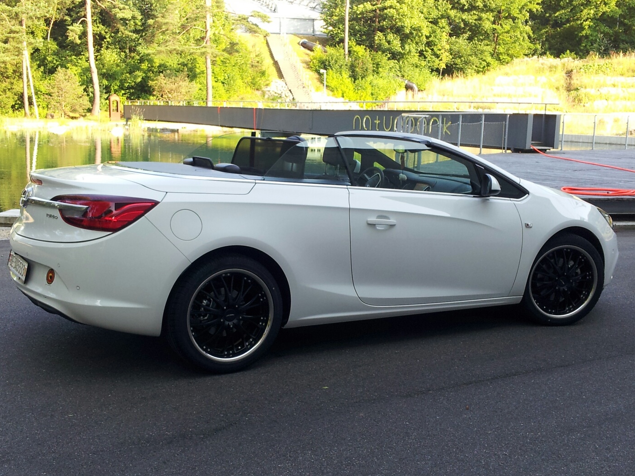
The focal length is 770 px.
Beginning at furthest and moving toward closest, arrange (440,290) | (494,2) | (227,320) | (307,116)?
1. (494,2)
2. (307,116)
3. (440,290)
4. (227,320)

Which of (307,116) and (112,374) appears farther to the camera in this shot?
(307,116)

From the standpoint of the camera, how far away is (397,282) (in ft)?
16.5

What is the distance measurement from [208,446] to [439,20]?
261ft

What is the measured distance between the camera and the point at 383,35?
7481 centimetres

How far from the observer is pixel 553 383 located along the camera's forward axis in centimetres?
455

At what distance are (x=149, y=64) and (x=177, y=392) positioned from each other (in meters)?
66.1

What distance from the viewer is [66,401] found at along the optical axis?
4.03 metres

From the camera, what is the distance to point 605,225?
237 inches

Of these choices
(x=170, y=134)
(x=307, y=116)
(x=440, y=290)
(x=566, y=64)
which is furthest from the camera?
(x=566, y=64)

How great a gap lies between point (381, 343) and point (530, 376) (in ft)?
3.49

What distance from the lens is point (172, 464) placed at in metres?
3.36

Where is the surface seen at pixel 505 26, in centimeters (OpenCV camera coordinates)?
(1901, -2140, 7879)

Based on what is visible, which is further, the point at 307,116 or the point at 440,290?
the point at 307,116

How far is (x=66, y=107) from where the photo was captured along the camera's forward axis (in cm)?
6069

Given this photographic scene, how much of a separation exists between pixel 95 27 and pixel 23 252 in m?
65.9

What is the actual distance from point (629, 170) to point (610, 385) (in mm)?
14264

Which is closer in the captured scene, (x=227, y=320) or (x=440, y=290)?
(x=227, y=320)

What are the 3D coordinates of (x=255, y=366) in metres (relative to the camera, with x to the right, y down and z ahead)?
(-0.38, 0.79, 4.71)

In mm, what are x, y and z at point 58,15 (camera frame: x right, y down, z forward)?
(-21317, -18331, 63207)

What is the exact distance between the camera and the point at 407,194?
201 inches

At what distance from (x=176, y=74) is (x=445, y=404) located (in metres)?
66.4

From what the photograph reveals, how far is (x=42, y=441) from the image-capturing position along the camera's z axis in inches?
139
